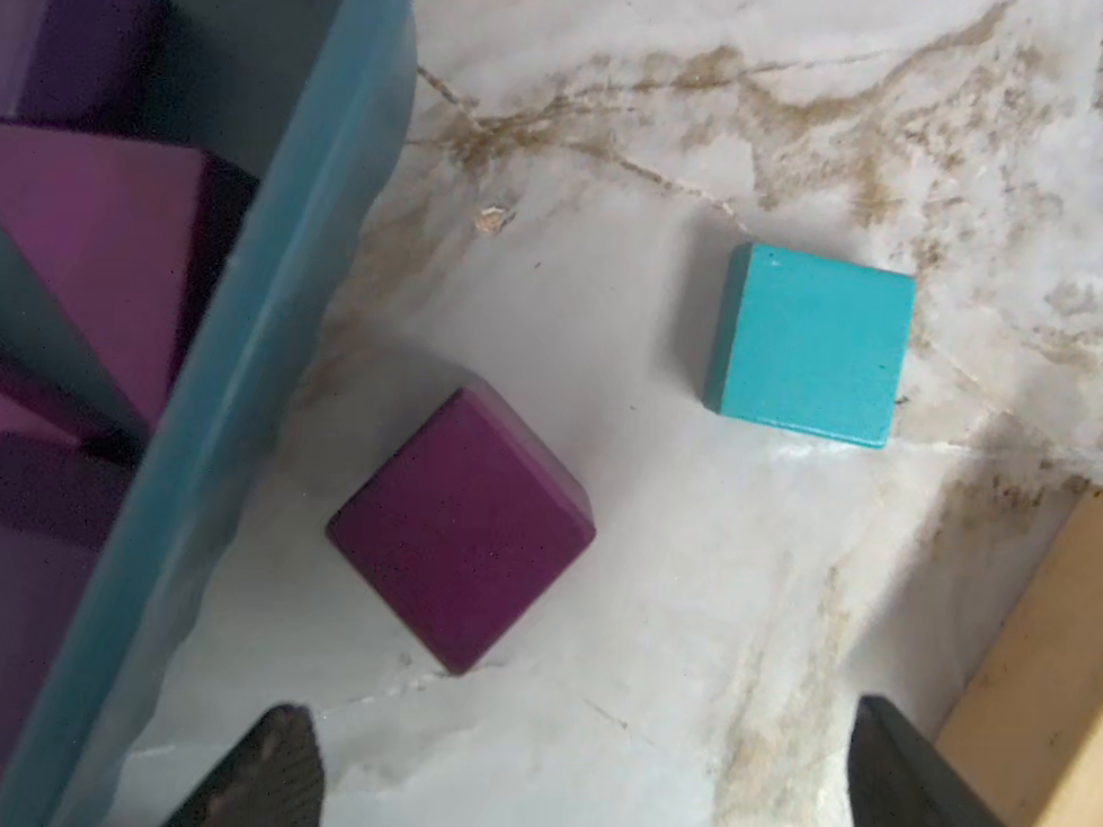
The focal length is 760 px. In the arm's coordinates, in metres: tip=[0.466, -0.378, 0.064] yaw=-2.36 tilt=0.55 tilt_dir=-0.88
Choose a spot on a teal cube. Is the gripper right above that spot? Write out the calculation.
Teal cube: pixel (809, 348)
Spot straight below the gripper: (573, 626)
Offset right in the picture ≈ 0.040 m
Offset up in the picture ≈ 0.046 m
Picture right, in the arm's axes = (cos(yaw), sin(yaw)) = (cos(-2.36), sin(-2.36)) = (-0.710, -0.704)
Picture up, in the arm's axes = (-sin(yaw), cos(yaw)) = (0.704, -0.710)
Move = offset right * picture right + offset up * picture up = 0.040 * (-0.710, -0.704) + 0.046 * (0.704, -0.710) = (0.004, -0.061) m
Goal = tip + move = (0.466, -0.378) + (0.004, -0.061) = (0.470, -0.439) m
Distance to move = sqrt(0.004^2 + (-0.061)^2) = 0.061 m
Lined up (within 0.02 m)? 0.061 >= 0.02, so no
